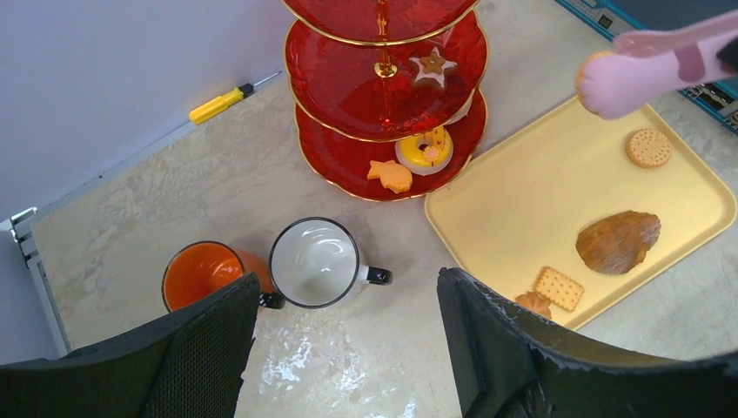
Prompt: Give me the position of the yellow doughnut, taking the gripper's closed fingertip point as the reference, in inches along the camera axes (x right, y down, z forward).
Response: 2.6, -3.9, 11.7

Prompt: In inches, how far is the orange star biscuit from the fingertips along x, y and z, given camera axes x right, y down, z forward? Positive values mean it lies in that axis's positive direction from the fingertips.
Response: 1.1, -2.8, 11.9

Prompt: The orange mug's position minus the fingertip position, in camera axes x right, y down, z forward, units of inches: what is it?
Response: -7.5, 1.8, 11.1

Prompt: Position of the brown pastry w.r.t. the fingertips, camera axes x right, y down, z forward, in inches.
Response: 10.8, 0.3, 10.1

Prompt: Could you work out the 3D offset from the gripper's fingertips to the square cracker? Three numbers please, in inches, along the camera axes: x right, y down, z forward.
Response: 8.4, 2.4, 10.5

